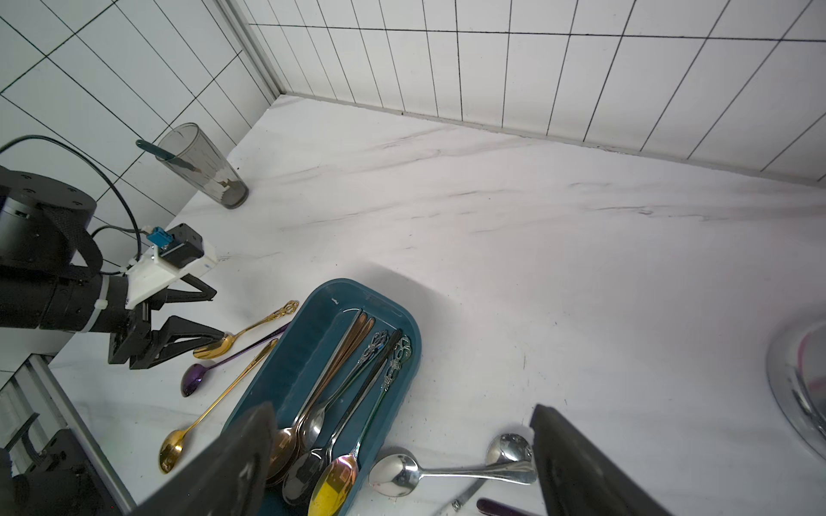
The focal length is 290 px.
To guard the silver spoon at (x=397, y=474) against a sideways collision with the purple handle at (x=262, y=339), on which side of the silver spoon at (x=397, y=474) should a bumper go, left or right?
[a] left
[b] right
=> a
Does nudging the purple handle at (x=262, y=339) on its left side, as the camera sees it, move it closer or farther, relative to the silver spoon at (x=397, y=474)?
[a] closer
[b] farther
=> a
